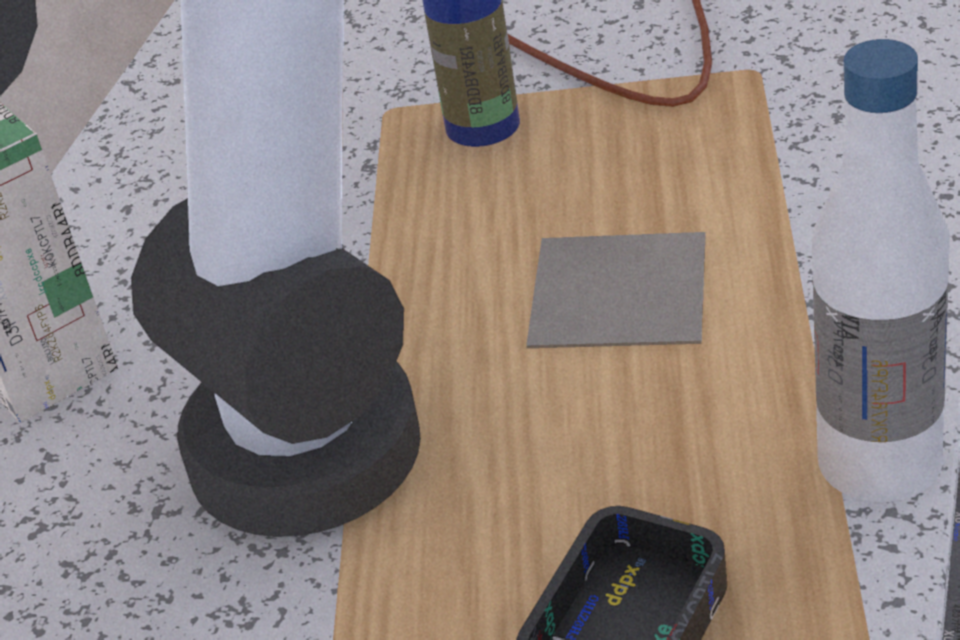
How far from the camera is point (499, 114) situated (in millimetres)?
1155

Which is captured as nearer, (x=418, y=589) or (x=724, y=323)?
(x=418, y=589)

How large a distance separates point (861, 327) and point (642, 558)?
0.154 meters

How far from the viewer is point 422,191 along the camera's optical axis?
113.7 centimetres

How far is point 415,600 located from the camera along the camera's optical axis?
0.883 m

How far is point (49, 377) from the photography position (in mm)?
1019

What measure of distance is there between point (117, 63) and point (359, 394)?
78.3 cm

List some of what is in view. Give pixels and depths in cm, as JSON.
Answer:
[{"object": "bottle", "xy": [880, 291], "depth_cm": 80.7}]

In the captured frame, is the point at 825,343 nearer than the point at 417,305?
Yes

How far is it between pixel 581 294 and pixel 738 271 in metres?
0.089

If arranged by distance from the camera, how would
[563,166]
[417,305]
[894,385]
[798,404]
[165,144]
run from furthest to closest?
1. [165,144]
2. [563,166]
3. [417,305]
4. [798,404]
5. [894,385]

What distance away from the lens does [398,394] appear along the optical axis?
0.944 m

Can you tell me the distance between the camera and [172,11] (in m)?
1.352

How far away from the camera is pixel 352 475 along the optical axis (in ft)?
2.981

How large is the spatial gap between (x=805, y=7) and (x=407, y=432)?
0.477m

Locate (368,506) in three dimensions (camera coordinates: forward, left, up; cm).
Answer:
(92.5, 5.5, -9.3)

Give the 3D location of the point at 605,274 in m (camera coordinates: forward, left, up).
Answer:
(1.048, -0.071, 0.026)

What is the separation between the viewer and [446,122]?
117.0 cm
